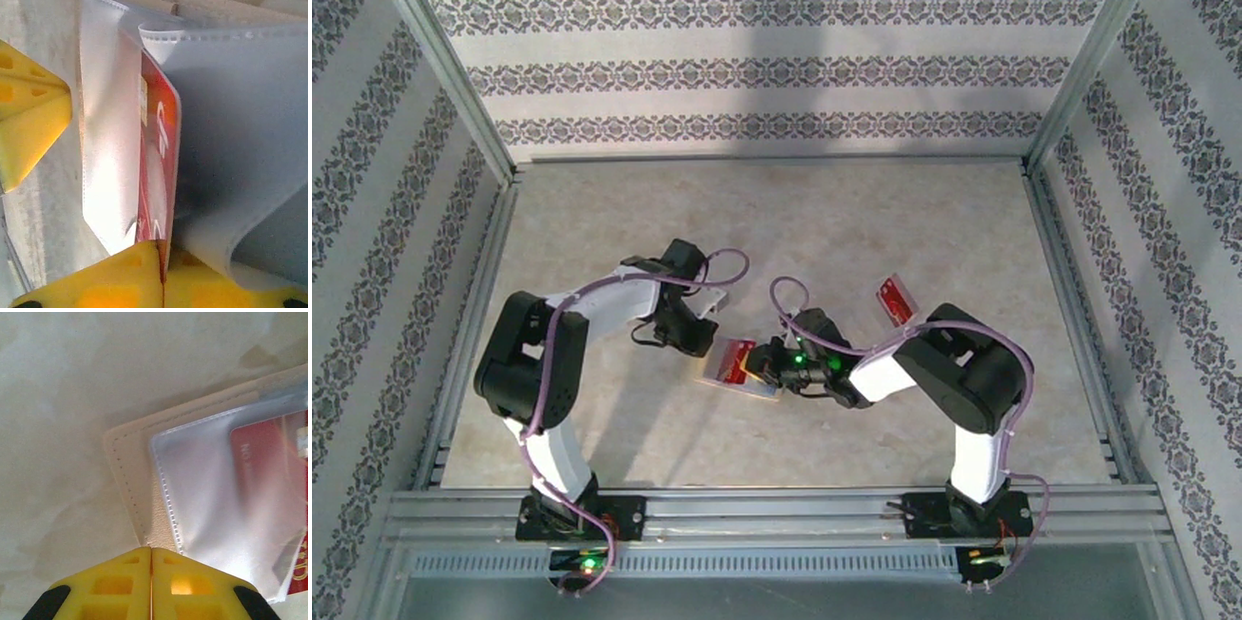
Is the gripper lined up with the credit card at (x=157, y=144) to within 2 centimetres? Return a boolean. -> False
